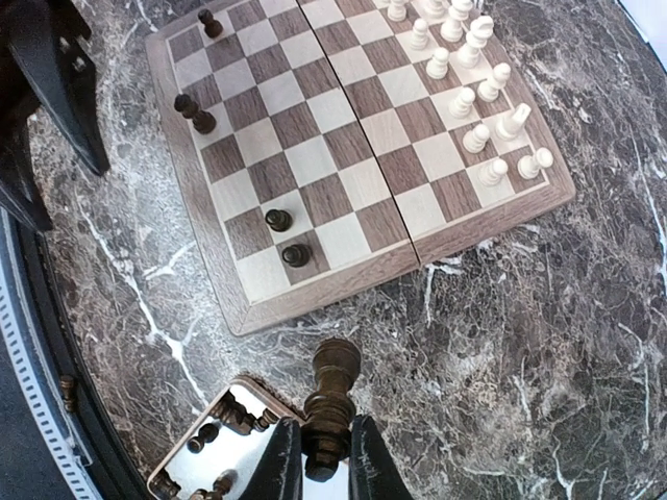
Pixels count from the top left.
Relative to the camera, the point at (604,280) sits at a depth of 0.246 m.
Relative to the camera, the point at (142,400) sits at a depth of 0.279 m.
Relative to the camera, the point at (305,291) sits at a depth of 0.244 m.
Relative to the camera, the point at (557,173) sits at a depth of 0.231 m.
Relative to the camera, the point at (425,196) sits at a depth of 0.239 m.
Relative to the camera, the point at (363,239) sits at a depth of 0.242 m.
